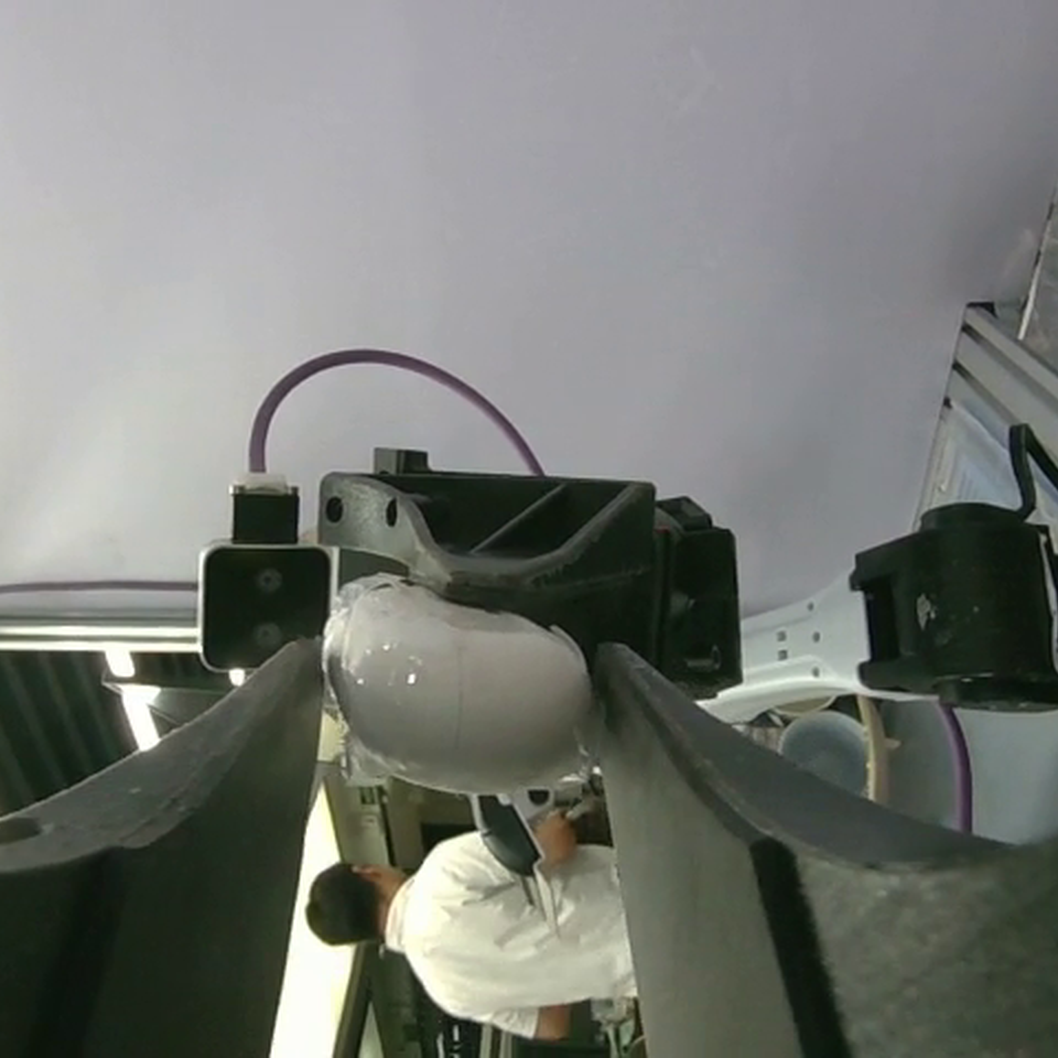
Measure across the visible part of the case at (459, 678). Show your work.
Real size: about 2.7 cm
Edge pixels: (426, 784), (481, 612)
Apparent size = sqrt((481 - 426)^2 + (784 - 612)^2) = 181 px
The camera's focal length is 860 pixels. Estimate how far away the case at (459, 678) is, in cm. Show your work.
Distance from the camera = focal length * real size / apparent size = 860 * 2.7 / 181 = 12.8 cm
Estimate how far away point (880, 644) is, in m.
0.396
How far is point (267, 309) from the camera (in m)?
0.674
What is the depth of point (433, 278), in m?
0.652
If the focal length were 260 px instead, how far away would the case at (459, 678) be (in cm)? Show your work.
Distance from the camera = focal length * real size / apparent size = 260 * 2.7 / 181 = 3.9 cm
